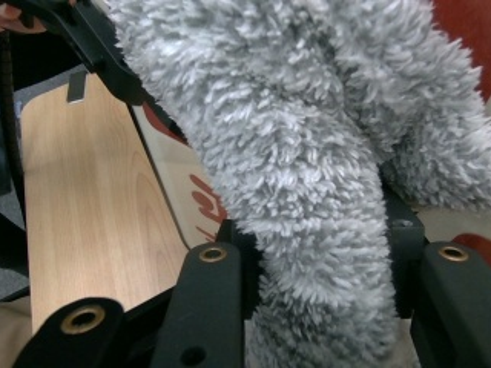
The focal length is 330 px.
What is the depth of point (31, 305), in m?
0.301
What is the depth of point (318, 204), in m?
0.071
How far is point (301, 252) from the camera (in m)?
0.073
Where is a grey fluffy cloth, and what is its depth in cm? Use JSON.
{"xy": [315, 92], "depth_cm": 6.9}
